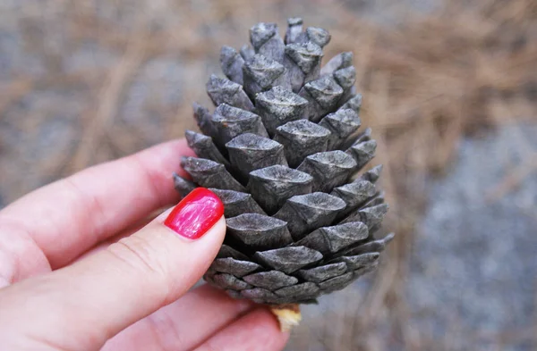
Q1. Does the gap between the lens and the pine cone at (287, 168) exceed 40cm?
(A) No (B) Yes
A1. A

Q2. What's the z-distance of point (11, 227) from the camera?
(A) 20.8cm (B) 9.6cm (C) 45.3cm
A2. A

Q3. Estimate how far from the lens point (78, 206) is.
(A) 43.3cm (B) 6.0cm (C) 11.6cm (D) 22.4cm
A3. D

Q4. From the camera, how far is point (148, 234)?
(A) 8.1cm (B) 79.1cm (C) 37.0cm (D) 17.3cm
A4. D

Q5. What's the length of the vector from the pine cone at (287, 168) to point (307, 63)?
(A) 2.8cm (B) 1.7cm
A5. A

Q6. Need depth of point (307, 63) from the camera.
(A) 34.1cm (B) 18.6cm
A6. B

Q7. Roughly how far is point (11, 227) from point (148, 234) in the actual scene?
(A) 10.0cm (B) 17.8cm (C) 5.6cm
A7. C

